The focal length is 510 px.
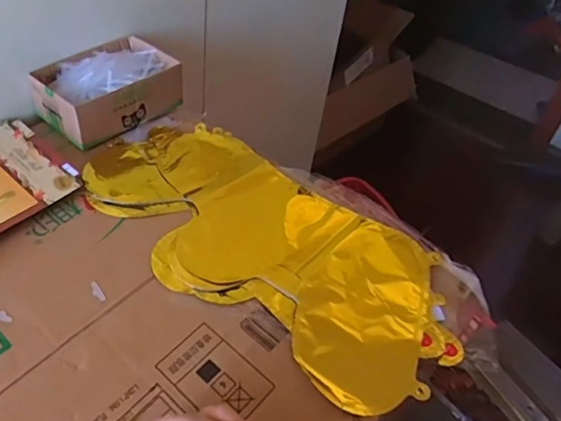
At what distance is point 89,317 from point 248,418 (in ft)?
0.579

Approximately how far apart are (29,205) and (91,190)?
0.078m

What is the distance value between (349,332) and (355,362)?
29 mm

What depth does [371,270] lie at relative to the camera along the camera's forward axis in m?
0.577

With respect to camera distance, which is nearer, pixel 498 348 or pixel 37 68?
pixel 37 68

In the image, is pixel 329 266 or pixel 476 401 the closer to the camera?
pixel 329 266

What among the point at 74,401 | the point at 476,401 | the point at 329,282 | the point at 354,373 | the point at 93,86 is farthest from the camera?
the point at 476,401

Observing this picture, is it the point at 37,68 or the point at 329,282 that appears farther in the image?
the point at 37,68

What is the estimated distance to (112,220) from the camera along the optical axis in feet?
1.911

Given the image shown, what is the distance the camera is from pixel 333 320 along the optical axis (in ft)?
1.723

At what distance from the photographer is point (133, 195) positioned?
612 mm

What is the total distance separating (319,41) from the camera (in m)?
1.393

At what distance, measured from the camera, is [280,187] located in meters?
0.653

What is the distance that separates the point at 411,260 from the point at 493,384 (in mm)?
349

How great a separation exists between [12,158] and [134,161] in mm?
158

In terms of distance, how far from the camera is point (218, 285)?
21.06 inches

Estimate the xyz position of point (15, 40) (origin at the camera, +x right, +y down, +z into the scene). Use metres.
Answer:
(-0.360, -0.232, 0.641)

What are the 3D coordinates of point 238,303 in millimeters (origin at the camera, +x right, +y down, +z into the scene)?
(-44, 94, 523)

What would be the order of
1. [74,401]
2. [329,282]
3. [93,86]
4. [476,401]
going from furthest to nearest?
[476,401] → [93,86] → [329,282] → [74,401]

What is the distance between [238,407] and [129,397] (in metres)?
0.096

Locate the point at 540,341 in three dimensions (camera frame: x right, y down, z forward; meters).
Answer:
(0.924, 0.469, 2.071)

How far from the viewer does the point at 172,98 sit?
0.742 m

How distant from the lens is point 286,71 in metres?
1.502
